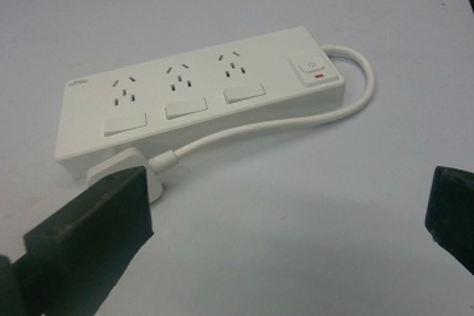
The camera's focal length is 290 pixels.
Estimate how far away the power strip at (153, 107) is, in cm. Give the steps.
True size ≈ 20.9 cm
Endpoints: (58, 133), (329, 61)
Apparent size = sqrt((329 - 58)^2 + (133 - 61)^2) = 280 px
Depth = focal length * true size / apparent size = 290 * 20.9 / 280 = 21.6 cm
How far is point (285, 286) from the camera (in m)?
0.156
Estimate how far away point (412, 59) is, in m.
0.263
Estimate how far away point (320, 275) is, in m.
0.158
